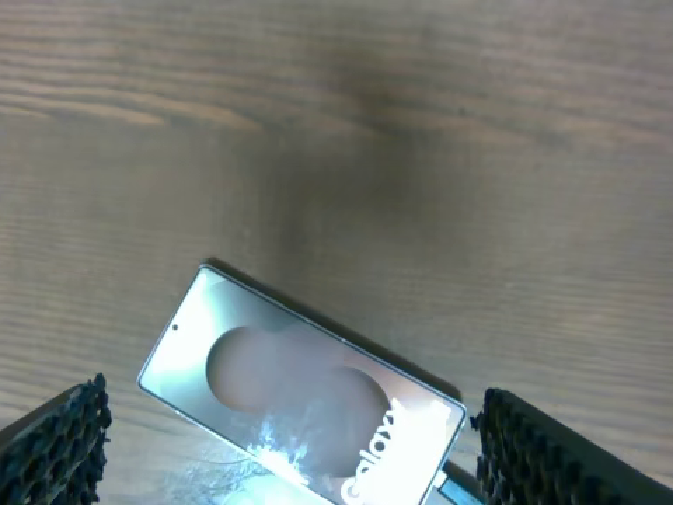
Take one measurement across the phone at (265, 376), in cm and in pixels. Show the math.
Real size ≈ 16.5 cm
Endpoints: (168, 324), (439, 471)
Size in the image = √((439 − 168)² + (471 − 324)²) = 308 px
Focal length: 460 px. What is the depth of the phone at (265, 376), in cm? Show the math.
Distance = focal length × real size ÷ size in the image = 460 × 16.5 ÷ 308 = 24.6 cm
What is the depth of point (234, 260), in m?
0.266
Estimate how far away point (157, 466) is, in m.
0.249
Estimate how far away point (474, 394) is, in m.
0.246
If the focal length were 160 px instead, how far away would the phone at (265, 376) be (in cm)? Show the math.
Distance = focal length × real size ÷ size in the image = 160 × 16.5 ÷ 308 = 8.6 cm
